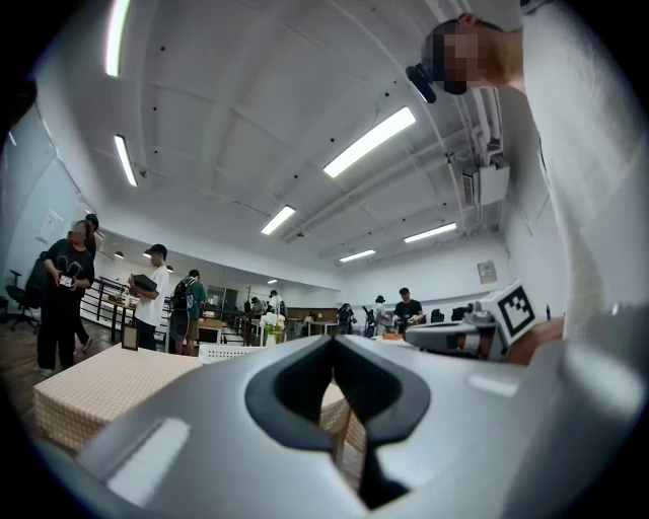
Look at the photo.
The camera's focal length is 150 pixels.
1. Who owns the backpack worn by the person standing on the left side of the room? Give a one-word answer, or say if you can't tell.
Unknown
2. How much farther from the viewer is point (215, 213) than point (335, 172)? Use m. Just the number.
1.72
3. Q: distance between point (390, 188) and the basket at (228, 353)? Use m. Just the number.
3.25
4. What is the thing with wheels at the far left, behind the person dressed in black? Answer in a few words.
A black office chair.
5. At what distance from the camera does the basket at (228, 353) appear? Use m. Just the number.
0.48
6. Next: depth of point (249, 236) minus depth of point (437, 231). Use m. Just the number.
1.19
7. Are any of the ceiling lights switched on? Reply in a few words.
Yes, they are on.
